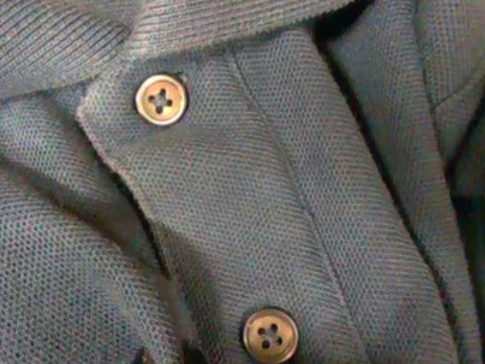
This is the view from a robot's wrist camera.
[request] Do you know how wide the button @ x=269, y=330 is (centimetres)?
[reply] That'd be about 1.3 centimetres.
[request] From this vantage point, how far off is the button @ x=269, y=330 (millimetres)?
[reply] The button @ x=269, y=330 sits about 105 millimetres away.
